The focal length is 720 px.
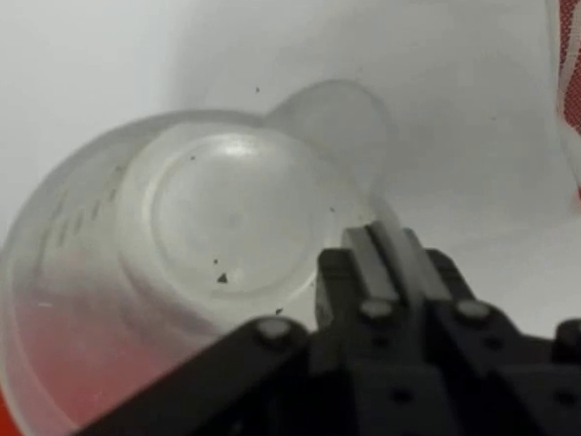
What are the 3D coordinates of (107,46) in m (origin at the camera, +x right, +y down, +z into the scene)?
(-0.073, -0.068, 0.281)

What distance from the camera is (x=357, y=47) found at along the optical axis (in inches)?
10.25

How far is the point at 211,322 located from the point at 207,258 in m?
0.02

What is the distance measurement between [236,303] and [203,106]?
0.11 meters

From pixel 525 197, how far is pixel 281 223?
0.453 feet

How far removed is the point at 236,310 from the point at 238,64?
0.11 metres

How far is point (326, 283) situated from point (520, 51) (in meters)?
0.14

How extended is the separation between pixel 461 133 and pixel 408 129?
0.02m

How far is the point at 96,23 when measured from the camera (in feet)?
0.91

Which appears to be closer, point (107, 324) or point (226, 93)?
point (107, 324)

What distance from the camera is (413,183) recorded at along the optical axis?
30.1 centimetres

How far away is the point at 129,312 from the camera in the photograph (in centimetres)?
19.9

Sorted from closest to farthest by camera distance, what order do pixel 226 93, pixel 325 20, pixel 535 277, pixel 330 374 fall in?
pixel 330 374
pixel 325 20
pixel 226 93
pixel 535 277

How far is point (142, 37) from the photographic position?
0.28 metres

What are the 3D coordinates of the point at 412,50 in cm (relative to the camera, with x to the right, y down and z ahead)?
(4.3, -5.9, 25.9)

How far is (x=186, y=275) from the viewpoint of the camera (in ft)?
0.66

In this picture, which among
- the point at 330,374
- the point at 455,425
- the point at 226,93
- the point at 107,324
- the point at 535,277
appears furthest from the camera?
the point at 535,277

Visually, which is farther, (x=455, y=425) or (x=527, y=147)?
(x=527, y=147)

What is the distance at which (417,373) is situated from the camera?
107 mm

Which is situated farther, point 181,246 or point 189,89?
point 189,89

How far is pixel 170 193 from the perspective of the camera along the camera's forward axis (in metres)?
0.20

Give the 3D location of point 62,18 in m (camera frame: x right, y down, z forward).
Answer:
(-0.089, -0.078, 0.275)

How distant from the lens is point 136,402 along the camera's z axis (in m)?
0.10
